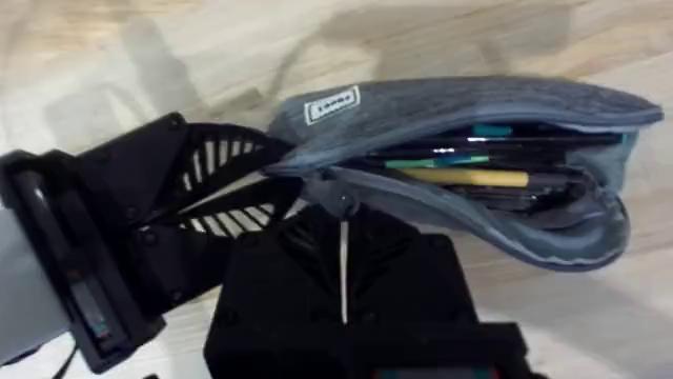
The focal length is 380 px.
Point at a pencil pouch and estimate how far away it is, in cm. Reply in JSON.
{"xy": [342, 122], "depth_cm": 22.7}
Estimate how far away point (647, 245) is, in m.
0.278
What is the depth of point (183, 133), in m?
0.187
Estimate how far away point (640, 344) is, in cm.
29.5
